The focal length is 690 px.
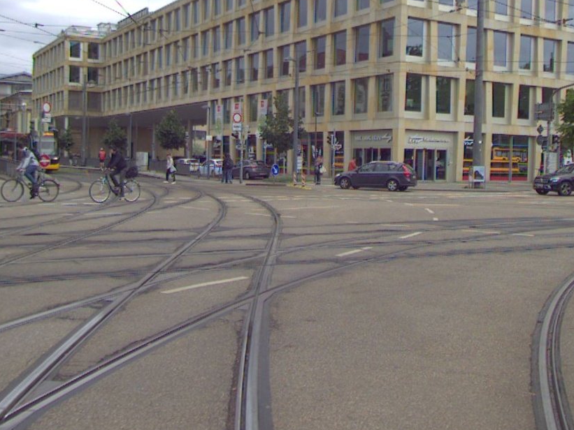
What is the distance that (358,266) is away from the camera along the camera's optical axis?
9813mm

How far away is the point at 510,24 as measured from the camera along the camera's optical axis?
171 ft

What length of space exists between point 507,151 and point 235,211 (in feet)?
132

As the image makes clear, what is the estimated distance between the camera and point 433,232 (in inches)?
570

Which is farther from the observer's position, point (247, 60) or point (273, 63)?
point (247, 60)

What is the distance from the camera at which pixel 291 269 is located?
949 centimetres

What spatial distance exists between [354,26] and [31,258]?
45.1 meters

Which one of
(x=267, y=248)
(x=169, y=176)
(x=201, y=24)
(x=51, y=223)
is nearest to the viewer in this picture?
(x=267, y=248)

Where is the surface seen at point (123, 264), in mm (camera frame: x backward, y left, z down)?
(-9363, 2248, 648)

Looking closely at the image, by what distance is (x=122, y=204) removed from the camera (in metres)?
19.1

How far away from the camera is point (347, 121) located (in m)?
51.5

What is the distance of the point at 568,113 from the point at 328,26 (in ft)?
60.1

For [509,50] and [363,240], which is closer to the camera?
[363,240]

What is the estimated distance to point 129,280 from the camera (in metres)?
8.14

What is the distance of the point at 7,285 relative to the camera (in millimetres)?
7674

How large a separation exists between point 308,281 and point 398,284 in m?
1.08

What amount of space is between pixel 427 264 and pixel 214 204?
34.7ft

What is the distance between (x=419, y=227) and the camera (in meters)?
15.3

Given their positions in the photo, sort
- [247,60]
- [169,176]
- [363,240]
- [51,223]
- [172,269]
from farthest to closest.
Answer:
[247,60] > [169,176] > [51,223] > [363,240] > [172,269]

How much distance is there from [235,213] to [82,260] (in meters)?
7.95

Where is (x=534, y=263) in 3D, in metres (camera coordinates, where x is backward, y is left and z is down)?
(-10.47, -3.64, 0.68)

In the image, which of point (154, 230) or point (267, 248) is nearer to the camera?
point (267, 248)

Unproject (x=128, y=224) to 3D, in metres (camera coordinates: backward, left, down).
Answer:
(-14.28, 3.33, 0.19)
